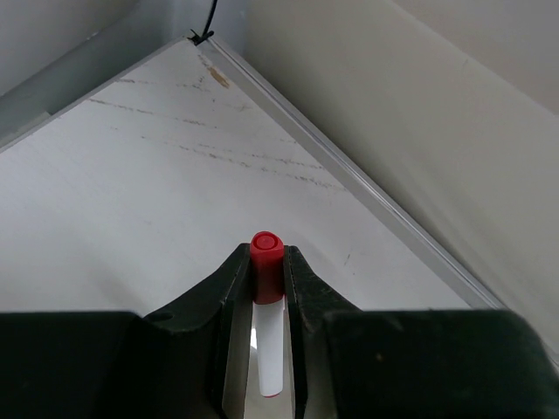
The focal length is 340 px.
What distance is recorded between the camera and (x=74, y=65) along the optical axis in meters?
0.390

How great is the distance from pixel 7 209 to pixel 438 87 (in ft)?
1.224

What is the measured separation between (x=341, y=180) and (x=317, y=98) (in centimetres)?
10.7

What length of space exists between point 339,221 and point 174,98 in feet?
0.707

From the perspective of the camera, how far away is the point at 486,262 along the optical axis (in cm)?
40.3

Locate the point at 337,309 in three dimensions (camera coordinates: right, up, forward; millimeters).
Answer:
(13, -22, 80)

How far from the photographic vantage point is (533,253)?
34.8 centimetres

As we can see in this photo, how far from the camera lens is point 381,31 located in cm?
30.4

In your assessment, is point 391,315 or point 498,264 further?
point 498,264

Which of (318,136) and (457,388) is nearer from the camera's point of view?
(457,388)

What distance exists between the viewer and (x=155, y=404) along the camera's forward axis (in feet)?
0.138

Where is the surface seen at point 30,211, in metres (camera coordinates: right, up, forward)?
(-0.203, 0.002, 0.272)

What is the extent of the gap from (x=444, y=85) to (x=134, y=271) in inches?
12.21

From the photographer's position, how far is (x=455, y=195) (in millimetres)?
364

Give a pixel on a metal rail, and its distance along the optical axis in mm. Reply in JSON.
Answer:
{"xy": [368, 188], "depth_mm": 411}

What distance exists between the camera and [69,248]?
0.902ft

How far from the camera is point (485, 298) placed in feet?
1.399

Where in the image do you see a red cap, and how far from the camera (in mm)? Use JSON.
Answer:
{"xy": [266, 262], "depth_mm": 128}

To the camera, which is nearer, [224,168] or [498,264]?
[224,168]
